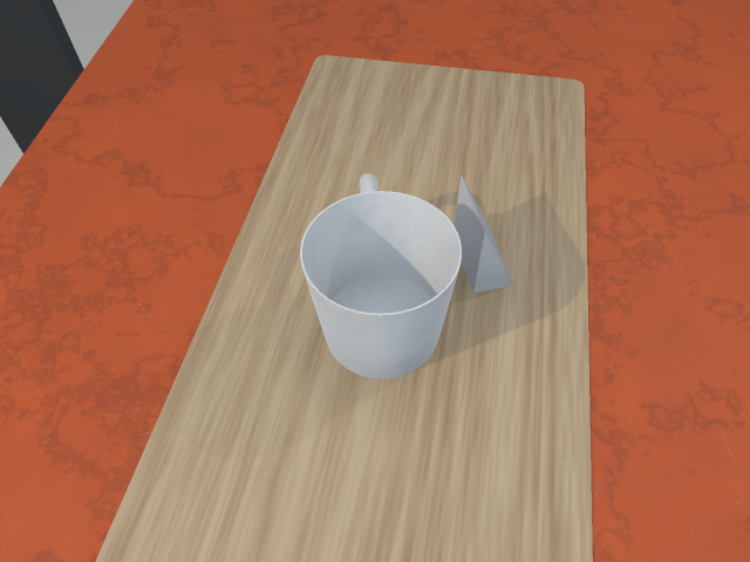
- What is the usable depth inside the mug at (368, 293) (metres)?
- about 0.066 meters
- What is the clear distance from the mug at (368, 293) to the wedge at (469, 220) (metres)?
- about 0.023 meters
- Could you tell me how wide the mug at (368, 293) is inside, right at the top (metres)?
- about 0.079 meters
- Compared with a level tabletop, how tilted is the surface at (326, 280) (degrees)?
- about 85°
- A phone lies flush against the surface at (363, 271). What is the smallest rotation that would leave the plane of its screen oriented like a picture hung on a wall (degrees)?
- about 6°
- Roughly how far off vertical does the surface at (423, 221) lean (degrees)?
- about 5°
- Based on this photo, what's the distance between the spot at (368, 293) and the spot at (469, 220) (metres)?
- about 0.074 meters
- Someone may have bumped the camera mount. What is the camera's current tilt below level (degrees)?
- about 53°
